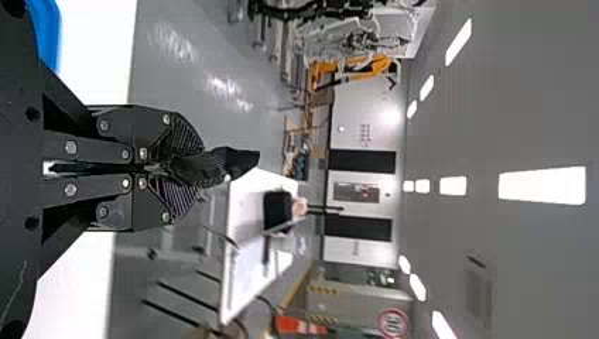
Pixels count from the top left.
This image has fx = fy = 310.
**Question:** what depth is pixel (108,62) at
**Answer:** 47.3 cm.

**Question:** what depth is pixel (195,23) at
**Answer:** 210.9 cm.

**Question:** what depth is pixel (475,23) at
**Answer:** 452.3 cm.

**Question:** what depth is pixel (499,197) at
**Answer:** 334.9 cm.

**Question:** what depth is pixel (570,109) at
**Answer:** 236.3 cm.

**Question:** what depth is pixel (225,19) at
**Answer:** 253.7 cm.

